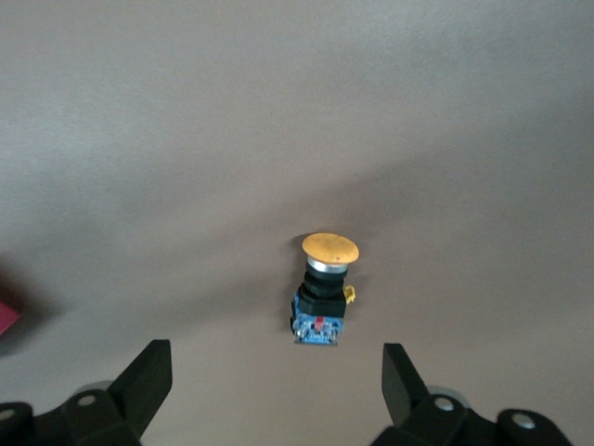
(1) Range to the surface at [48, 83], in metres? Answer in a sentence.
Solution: The surface at [48, 83] is at a depth of 0.22 m.
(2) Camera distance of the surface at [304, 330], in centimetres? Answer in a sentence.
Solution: The surface at [304, 330] lies at roughly 25 cm from the camera.
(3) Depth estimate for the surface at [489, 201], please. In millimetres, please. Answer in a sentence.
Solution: From the viewpoint of this photo, the surface at [489, 201] is 263 mm away.
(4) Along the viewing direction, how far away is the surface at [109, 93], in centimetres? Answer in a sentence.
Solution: The surface at [109, 93] sits 22 cm from the camera.
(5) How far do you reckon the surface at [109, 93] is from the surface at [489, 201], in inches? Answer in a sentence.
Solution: In the real scene, the surface at [109, 93] and the surface at [489, 201] are separated by 11 in, point to point.
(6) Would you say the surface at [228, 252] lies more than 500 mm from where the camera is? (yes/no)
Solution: no
